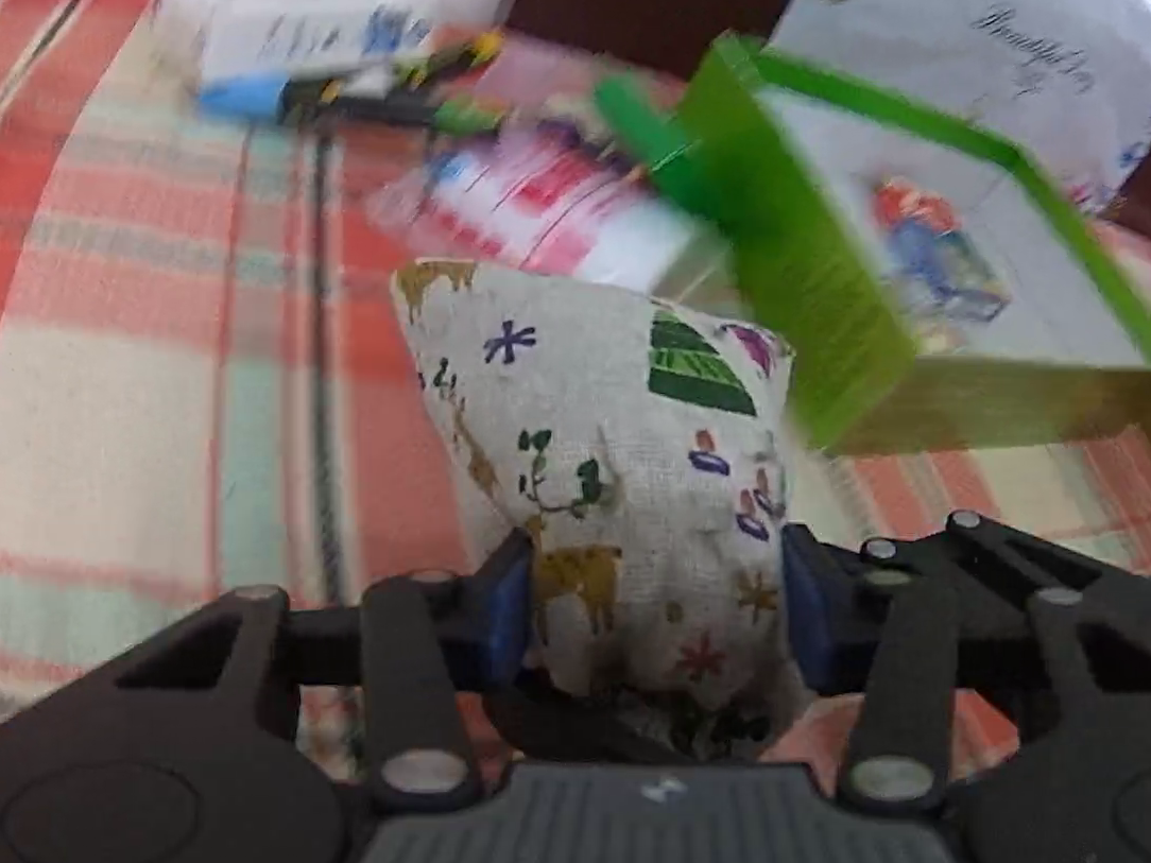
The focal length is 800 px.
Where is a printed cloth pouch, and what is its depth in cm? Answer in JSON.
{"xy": [615, 419], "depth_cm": 14.2}
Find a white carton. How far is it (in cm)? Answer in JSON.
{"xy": [232, 22], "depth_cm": 26.6}
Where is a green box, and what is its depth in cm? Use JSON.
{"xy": [757, 114], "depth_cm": 34.5}
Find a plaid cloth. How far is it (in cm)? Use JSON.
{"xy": [120, 367], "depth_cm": 19.8}
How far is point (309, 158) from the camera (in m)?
0.295
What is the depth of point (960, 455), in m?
0.355
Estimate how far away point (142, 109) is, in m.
0.266
